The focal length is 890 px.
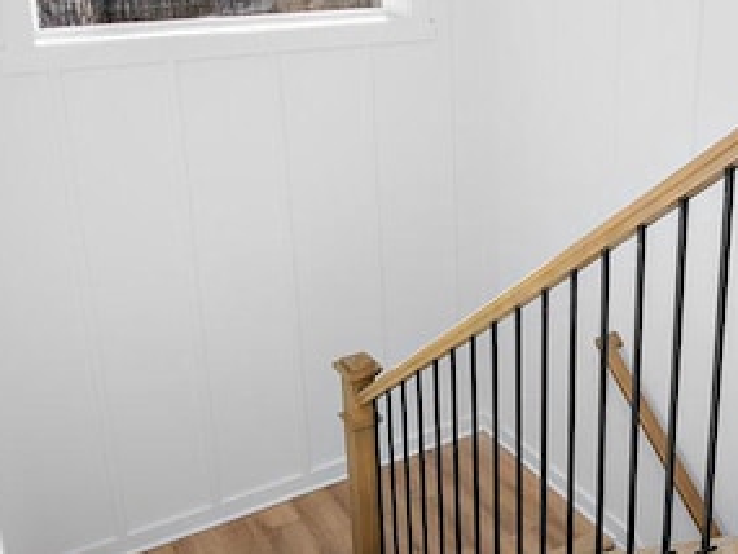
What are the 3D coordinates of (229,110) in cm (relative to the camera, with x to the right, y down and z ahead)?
(-55, -69, 372)

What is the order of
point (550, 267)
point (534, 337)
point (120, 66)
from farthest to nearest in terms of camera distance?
point (534, 337) → point (120, 66) → point (550, 267)

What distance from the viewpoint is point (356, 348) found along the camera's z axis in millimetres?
4341

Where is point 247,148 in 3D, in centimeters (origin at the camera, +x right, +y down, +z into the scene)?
(-49, -54, 380)

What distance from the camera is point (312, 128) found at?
12.8 feet

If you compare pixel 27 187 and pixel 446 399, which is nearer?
pixel 27 187

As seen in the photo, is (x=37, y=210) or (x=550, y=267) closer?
(x=550, y=267)

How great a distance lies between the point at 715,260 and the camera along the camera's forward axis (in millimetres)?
3130

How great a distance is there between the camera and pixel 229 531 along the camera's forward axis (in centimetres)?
426

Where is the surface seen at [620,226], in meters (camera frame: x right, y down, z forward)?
(0.46, -0.09, 1.59)

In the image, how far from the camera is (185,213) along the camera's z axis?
12.5 feet

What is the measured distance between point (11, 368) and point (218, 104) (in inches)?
49.8

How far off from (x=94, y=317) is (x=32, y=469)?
0.66m

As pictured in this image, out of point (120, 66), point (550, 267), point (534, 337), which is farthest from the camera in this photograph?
point (534, 337)

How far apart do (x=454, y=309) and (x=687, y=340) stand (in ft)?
4.50

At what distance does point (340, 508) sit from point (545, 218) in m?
1.62

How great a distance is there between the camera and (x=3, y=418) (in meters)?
3.79

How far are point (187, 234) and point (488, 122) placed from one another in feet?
4.82

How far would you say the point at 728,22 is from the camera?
2786 mm

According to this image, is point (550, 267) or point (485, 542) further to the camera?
point (485, 542)

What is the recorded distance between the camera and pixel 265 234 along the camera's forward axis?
3.97 m

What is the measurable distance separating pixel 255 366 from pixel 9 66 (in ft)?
5.23

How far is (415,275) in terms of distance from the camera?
4.35 meters
